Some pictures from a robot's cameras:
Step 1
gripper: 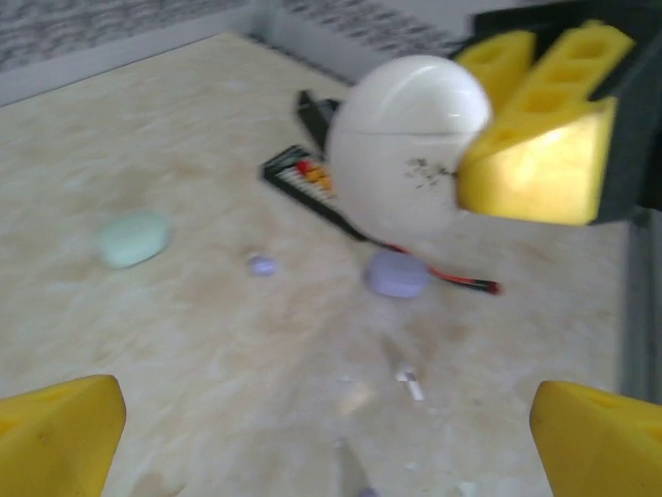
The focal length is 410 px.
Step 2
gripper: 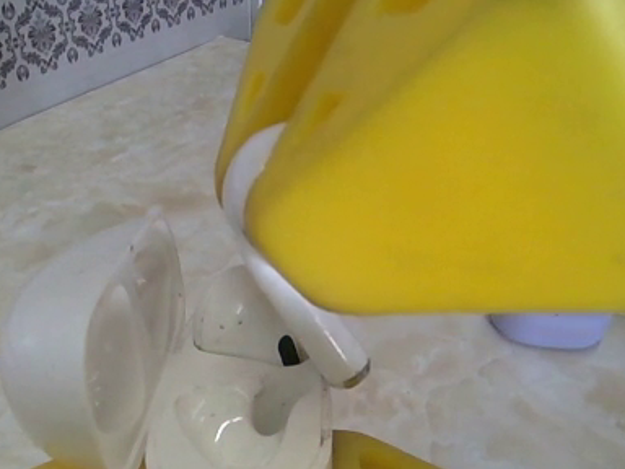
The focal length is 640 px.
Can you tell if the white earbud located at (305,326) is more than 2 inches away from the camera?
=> yes
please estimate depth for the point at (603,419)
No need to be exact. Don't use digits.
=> twelve inches
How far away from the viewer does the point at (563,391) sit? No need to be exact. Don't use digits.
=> thirteen inches
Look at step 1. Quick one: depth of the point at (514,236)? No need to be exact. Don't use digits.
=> nineteen inches
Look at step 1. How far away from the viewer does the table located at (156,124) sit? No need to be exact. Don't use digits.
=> nineteen inches
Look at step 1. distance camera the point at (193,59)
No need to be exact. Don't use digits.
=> twenty-four inches
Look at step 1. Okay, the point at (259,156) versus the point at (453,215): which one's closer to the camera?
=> the point at (453,215)
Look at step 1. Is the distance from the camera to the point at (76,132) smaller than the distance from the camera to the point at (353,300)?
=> no
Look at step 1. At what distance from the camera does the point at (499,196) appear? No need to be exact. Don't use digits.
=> four inches
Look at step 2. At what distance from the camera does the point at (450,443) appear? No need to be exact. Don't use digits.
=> twelve inches
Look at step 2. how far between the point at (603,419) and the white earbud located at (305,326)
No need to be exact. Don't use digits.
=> eleven inches
